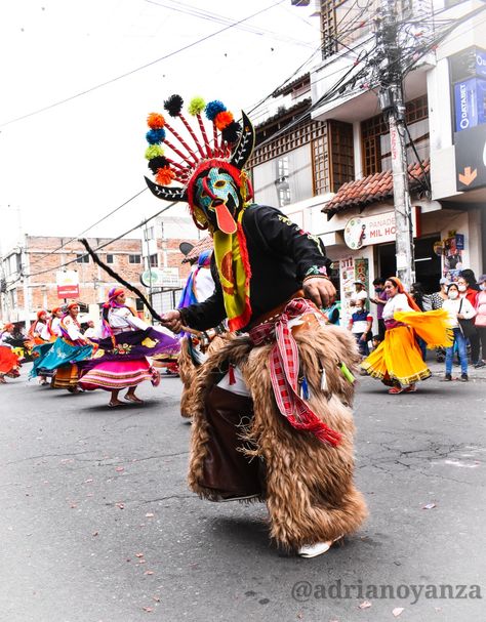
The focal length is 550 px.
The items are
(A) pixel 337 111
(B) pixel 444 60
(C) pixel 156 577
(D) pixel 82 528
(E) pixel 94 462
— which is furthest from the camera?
(A) pixel 337 111

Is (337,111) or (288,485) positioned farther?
(337,111)

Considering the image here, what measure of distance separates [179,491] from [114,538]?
794mm

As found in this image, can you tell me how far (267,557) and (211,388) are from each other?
886mm

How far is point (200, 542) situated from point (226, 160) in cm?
204

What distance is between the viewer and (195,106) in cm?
310

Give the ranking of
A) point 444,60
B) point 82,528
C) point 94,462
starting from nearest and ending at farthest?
point 82,528 → point 94,462 → point 444,60

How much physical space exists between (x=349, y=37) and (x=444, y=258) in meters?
6.69

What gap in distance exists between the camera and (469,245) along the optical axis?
12.7 m

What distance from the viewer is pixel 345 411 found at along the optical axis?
2.79m

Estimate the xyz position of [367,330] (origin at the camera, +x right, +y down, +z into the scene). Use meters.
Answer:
(2.59, 0.40, 11.47)

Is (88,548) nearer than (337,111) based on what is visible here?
Yes

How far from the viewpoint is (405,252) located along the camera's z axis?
10.8 meters

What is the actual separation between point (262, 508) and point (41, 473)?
2.20 metres

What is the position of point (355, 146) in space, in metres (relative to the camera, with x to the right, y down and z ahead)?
(3.19, -4.69, 15.68)

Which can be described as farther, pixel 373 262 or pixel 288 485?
pixel 373 262

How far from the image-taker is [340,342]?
285 centimetres

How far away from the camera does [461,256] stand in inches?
499

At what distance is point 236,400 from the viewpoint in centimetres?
293

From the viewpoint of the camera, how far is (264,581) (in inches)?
95.7

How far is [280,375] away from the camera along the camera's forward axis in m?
2.68

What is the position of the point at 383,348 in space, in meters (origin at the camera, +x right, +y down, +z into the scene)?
(2.08, 0.56, 8.15)

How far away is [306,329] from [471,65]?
1164cm
